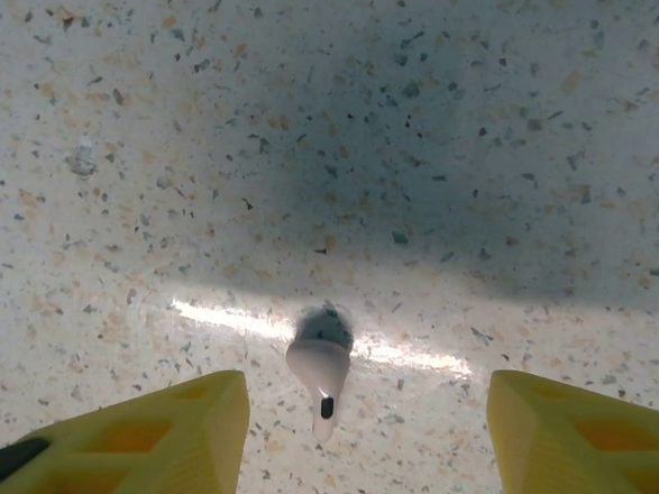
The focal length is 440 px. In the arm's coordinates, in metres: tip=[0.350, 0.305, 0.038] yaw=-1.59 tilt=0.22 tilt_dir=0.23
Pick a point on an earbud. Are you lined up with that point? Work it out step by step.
Earbud: at (318, 362)
Spot straight below the gripper: (371, 335)
Gap right in the picture ≈ -0.013 m
Gap up in the picture ≈ -0.002 m
Picture right, in the arm's axes = (cos(yaw), sin(yaw)) = (cos(-1.59), sin(-1.59)) = (-0.019, -1.000)
Picture up, in the arm's axes = (-sin(yaw), cos(yaw)) = (1.000, -0.019)
Move = gap right × picture right + gap up × picture up = -0.013 × (-0.019, -1.000) + (-0.002) × (1.000, -0.019) = (-0.002, 0.013) m
Target = tip + move = (0.350, 0.305) + (-0.002, 0.013) = (0.348, 0.318) m
Distance to move = √((-0.002)² + 0.013²) = 0.013 m
Lined up (within 0.02 m)? 0.013 < 0.02, so yes
